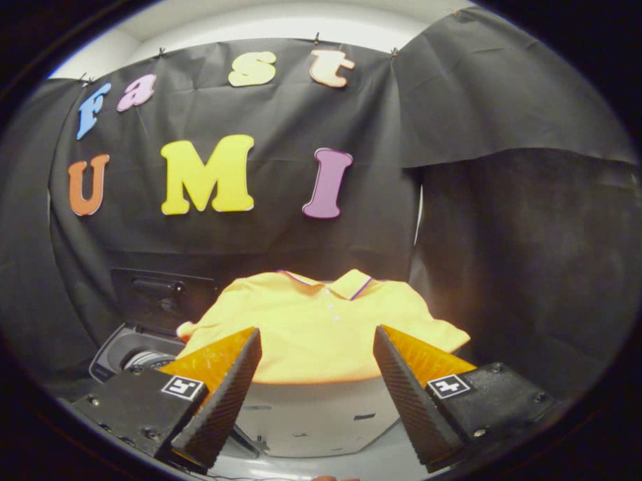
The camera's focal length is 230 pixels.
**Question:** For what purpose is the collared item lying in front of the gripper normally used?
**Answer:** It is normally worn as clothing on the upper body.

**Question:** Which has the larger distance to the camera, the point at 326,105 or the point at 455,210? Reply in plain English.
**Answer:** The more distant is the point at 326,105.

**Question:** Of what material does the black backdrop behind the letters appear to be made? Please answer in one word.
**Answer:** Fabric

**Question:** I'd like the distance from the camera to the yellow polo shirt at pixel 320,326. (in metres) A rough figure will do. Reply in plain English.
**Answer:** The camera is 0.30 m from the yellow polo shirt at pixel 320,326.

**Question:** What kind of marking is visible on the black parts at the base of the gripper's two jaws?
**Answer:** Each bears a square black-and-white marker resembling a fiducial tag.

